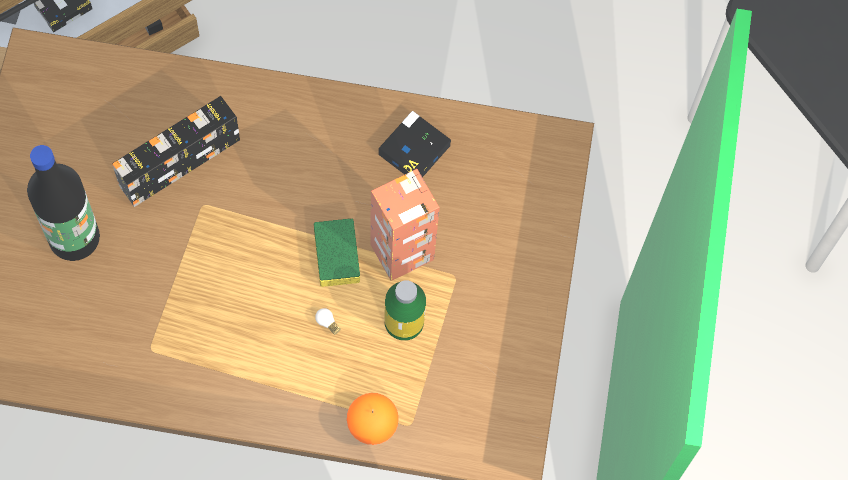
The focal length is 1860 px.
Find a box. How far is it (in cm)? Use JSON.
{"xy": [177, 151], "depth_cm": 271.3}
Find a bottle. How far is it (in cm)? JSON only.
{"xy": [404, 310], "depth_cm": 261.1}
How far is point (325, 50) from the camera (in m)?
3.760
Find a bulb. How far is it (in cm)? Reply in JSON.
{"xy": [327, 320], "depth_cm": 269.4}
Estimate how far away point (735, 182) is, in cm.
368.4
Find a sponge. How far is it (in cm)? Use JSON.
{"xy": [336, 252], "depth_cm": 272.0}
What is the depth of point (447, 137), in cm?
280.1
